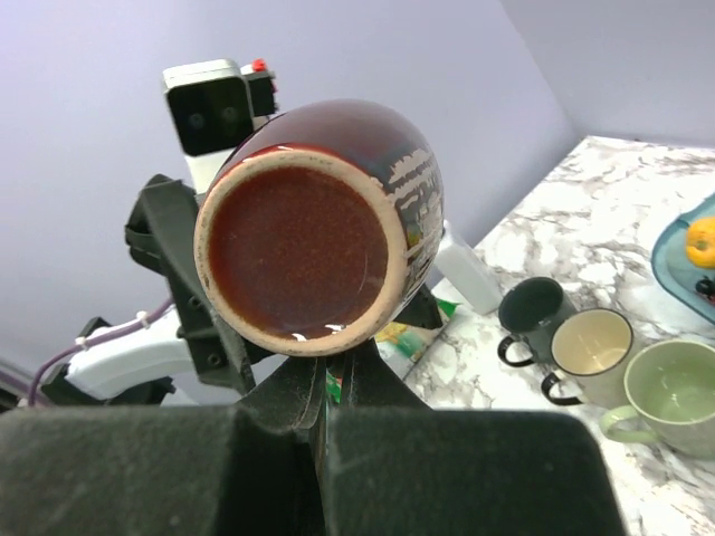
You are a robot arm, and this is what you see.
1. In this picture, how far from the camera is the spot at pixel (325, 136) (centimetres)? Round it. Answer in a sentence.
It's about 9 centimetres away.
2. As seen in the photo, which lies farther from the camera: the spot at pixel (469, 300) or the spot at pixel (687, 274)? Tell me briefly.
Looks like the spot at pixel (469, 300).
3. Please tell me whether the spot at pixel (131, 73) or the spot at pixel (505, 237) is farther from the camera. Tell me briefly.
The spot at pixel (505, 237), by depth.
